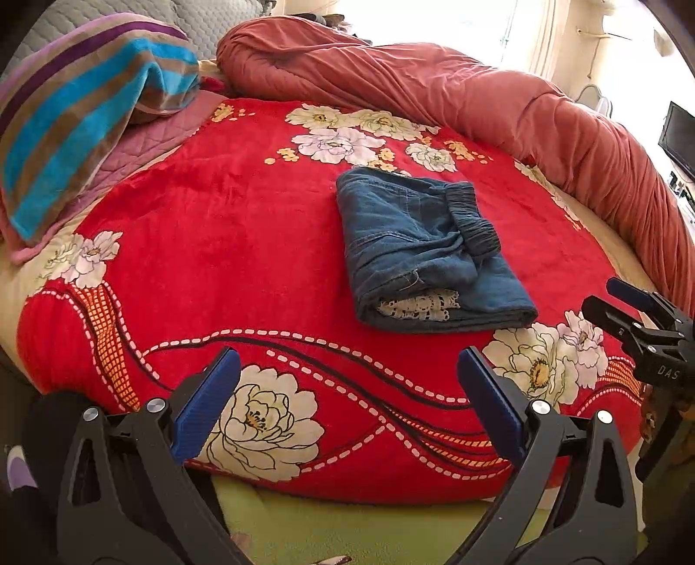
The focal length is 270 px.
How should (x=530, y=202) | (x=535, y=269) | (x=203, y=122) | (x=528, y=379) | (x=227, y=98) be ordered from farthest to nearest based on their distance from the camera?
(x=227, y=98), (x=203, y=122), (x=530, y=202), (x=535, y=269), (x=528, y=379)

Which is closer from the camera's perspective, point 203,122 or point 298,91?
point 203,122

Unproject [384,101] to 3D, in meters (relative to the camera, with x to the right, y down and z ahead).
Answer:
(0.095, -0.443, 0.563)

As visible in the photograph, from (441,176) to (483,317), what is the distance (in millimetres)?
301

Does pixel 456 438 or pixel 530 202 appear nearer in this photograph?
pixel 456 438

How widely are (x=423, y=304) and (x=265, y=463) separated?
158mm

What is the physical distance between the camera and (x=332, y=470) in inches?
5.47

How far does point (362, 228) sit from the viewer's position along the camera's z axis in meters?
0.221

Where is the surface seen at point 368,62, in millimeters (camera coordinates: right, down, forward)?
(57, -561, 528)

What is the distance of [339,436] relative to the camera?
149mm

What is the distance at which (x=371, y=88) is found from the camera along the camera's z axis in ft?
1.795

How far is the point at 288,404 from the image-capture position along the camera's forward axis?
155 mm

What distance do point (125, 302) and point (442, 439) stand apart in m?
0.275

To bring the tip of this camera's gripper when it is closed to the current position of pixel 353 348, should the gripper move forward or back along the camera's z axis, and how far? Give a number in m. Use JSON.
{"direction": "forward", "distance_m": 0.057}

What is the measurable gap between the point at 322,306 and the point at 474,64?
88.6 centimetres

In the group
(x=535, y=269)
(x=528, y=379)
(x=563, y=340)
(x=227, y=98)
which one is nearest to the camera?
(x=528, y=379)

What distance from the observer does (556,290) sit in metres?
0.264

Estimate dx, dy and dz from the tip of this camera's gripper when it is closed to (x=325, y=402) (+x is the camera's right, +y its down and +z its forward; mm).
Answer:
(-13, 45, 29)

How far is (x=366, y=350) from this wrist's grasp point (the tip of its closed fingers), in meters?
0.061

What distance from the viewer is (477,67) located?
0.554 metres

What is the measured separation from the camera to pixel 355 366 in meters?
0.178

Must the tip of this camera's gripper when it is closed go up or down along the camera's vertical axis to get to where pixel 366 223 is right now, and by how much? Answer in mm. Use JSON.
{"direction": "up", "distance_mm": 81}

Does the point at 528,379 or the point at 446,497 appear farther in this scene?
the point at 528,379

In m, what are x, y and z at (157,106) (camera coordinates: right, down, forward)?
(-0.375, -0.341, 0.347)

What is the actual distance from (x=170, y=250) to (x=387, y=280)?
20.9 centimetres

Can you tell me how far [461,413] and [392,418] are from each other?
0.053 metres

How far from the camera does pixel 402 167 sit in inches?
15.69
